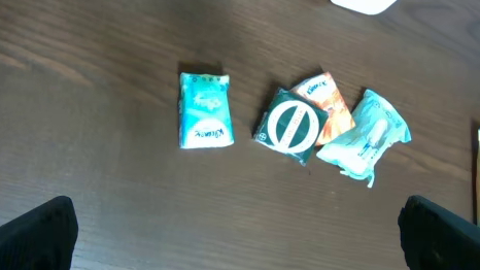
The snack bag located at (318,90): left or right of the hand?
right
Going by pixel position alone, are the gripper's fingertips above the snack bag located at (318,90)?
no
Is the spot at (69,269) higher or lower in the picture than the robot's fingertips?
lower
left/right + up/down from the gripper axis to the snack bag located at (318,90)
9.6 cm right / 9.1 cm down
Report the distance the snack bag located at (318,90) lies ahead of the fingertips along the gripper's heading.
28.3 cm
